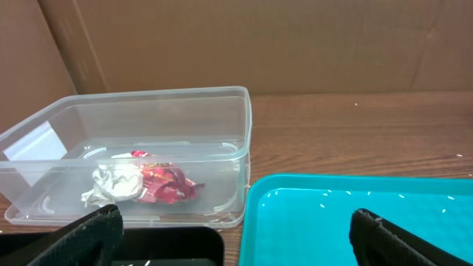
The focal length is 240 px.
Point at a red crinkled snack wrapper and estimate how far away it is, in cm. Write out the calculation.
Position in the image: (168, 188)
Endpoints: (144, 183), (204, 184)
Apparent span = sqrt((204 - 144)^2 + (184 - 183)^2) = 60 px
True span ≈ 7.0 cm
Depth = focal length * true span / apparent span = 240 * 7.0 / 60 = 28.0 cm
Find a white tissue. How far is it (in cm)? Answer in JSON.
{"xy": [117, 185], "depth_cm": 29.0}
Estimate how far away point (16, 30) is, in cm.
53.9
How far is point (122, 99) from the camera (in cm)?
40.1
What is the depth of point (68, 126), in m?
0.402
